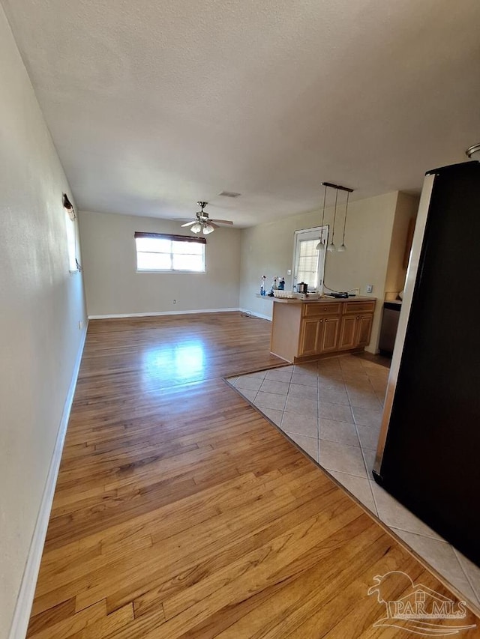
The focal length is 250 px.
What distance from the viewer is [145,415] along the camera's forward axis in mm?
2334

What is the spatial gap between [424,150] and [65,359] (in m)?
4.00

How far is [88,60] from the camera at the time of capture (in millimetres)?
1487

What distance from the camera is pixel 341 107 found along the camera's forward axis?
72.6 inches

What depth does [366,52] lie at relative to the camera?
138 centimetres

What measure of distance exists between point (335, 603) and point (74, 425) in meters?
2.12

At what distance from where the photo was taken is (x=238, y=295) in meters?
7.99

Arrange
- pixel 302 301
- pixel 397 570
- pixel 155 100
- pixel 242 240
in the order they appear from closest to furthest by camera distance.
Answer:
pixel 397 570, pixel 155 100, pixel 302 301, pixel 242 240

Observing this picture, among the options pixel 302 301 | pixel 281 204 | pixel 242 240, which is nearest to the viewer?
pixel 302 301

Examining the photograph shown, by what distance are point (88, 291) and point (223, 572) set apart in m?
6.28

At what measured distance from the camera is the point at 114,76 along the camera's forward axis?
1.61 metres

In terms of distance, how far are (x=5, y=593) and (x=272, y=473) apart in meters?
1.34

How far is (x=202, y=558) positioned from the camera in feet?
3.95

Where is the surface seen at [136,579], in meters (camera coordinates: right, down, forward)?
(-0.45, 1.14, 1.11)

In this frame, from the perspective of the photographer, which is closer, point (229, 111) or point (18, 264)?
point (18, 264)

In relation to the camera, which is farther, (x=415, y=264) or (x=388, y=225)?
(x=388, y=225)

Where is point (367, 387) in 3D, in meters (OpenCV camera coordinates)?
(1.52, 0.81, 3.03)

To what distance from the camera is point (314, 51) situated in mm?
1383

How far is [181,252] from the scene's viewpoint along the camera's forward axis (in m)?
6.96

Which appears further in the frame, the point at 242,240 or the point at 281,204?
the point at 242,240

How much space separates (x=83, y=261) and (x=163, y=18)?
18.6ft

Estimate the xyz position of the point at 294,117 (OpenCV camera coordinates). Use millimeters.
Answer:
(421, -1567, 1971)

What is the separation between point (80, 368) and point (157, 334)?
1849 mm
